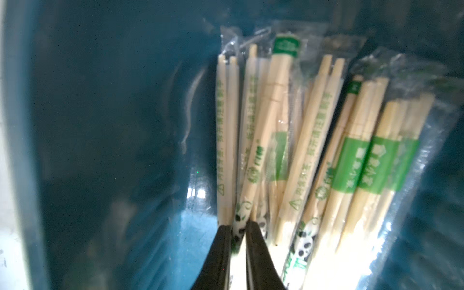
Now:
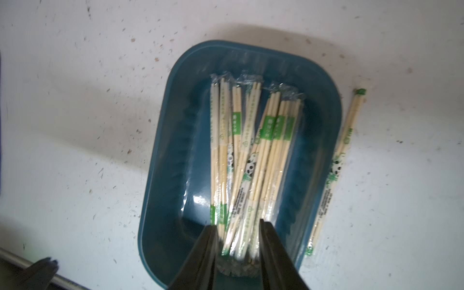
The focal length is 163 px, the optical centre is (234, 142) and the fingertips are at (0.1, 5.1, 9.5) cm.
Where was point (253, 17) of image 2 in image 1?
out of view
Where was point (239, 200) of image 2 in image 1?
out of view
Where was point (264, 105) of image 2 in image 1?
[342, 109]
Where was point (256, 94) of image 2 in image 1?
[330, 89]
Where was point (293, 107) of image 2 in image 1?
[415, 114]
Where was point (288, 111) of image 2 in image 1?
[403, 127]
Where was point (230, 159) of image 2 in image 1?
[262, 225]
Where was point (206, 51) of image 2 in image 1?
out of view
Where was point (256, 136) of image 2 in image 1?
[321, 184]
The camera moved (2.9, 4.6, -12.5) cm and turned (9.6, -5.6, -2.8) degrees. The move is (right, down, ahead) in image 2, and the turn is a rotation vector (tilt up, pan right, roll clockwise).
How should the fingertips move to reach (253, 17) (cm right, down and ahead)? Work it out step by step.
Match in image 1: out of view, so can't triangulate
Depth ≈ 20.9 cm
Right of the camera ≈ 2.3 cm
Down from the camera ≈ -15.1 cm
From the fingertips = (right, down, depth) − fingertips = (2.3, -15.1, 20.9) − (0.1, 5.1, 9.5) = (2.2, -20.2, 11.4) cm
Between the fingers? no
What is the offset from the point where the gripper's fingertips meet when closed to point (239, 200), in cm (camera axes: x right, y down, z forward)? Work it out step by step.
Match in image 1: out of view, so can't triangulate
Depth ≈ 21.0 cm
Right of the camera ≈ 0.6 cm
Down from the camera ≈ 7.0 cm
From the fingertips = (right, down, depth) − fingertips = (0.6, 7.0, 21.0) − (0.1, 5.1, 9.5) = (0.5, 1.9, 11.5) cm
Between the fingers? no
